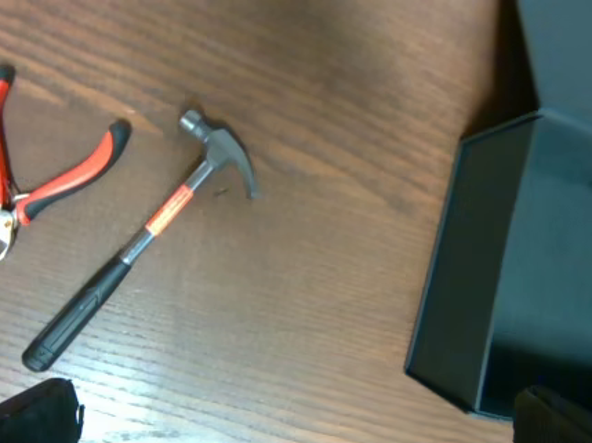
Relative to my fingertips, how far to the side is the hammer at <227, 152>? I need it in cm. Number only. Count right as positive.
-4.5
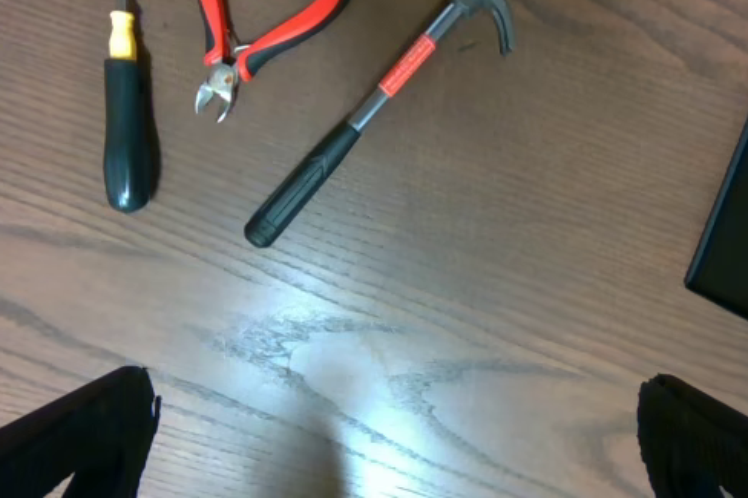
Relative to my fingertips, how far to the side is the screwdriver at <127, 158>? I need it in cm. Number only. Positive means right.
-13.5
